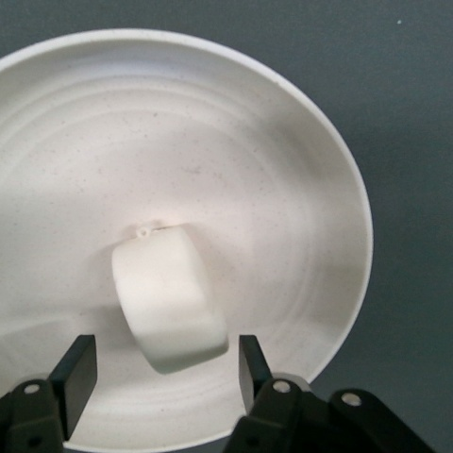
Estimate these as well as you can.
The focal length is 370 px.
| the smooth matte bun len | 2.2 inches |
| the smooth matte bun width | 1.4 inches |
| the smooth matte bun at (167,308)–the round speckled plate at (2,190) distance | 3.4 inches |
